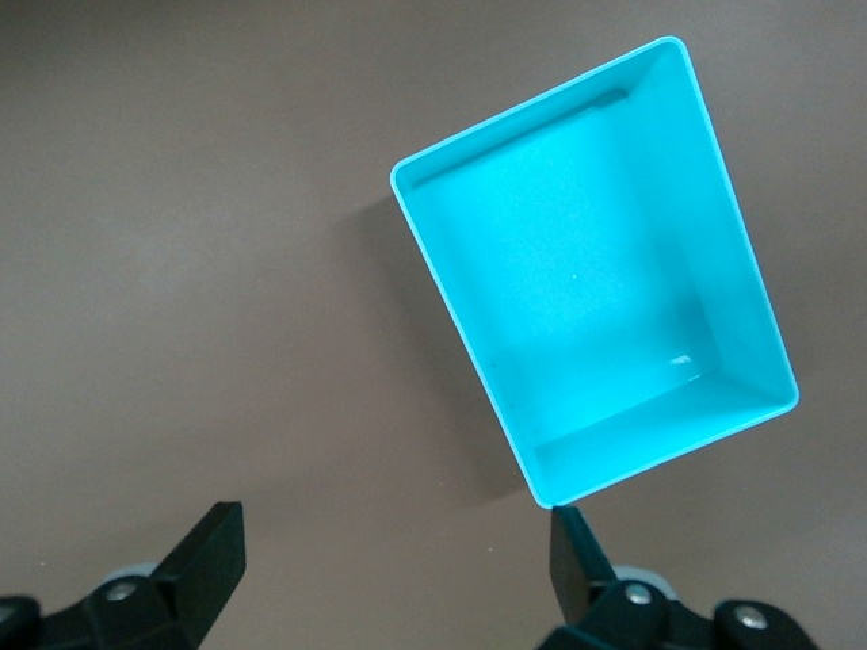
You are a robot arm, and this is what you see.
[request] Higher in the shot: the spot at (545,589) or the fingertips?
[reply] the fingertips
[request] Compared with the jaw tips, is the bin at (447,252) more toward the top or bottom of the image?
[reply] top
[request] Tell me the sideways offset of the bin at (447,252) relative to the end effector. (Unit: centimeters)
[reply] 2.5 centimetres right
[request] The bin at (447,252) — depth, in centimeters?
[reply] 50.9 centimetres
